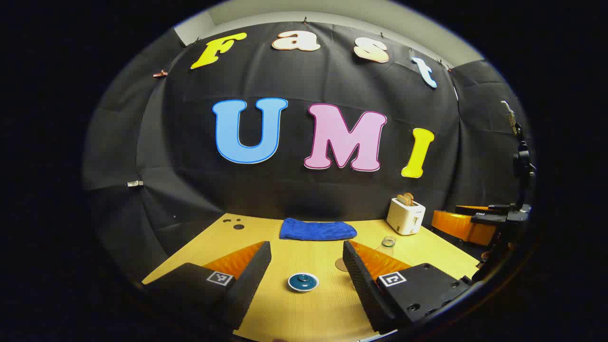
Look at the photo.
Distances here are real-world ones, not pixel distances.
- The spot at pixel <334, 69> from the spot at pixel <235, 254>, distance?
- Estimated: 771 millimetres.
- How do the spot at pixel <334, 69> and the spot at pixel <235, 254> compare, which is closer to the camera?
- The closer one is the spot at pixel <235, 254>.
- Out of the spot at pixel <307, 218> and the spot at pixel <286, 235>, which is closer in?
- The spot at pixel <286, 235> is nearer.
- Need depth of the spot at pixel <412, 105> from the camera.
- Its depth is about 541 millimetres.
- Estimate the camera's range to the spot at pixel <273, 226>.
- Maybe 691 millimetres.
